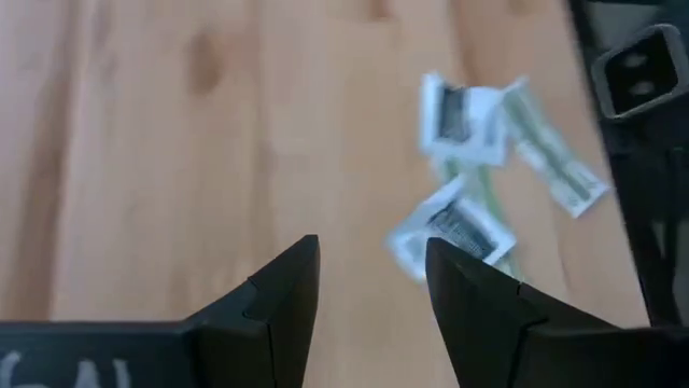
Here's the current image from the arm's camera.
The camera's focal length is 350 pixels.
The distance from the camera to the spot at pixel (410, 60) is 217 millimeters.
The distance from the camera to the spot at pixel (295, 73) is 201 millimeters.
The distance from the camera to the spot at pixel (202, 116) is 185 millimeters.
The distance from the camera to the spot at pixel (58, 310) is 152 millimeters.
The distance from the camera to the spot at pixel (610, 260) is 210 millimeters.
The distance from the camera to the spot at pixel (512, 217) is 205 millimeters.
